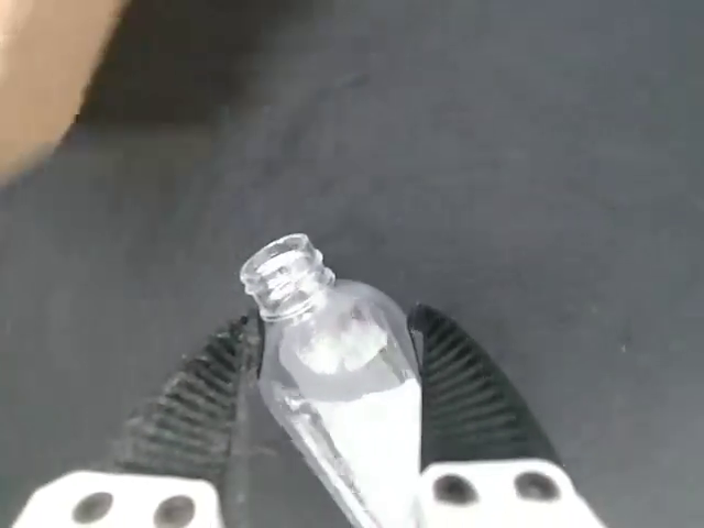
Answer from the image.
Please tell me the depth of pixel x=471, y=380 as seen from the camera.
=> approximately 103 mm
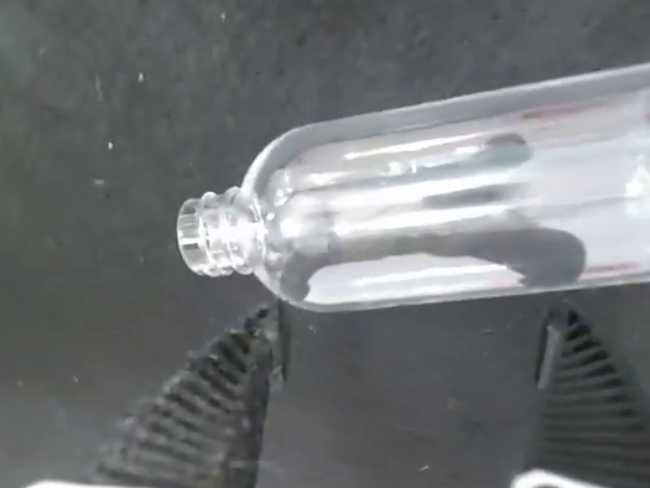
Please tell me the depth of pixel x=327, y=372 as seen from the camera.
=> approximately 174 mm
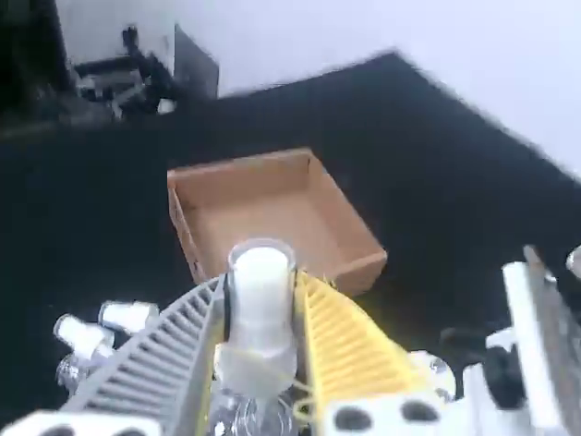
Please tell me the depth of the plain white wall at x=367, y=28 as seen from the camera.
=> approximately 746 mm
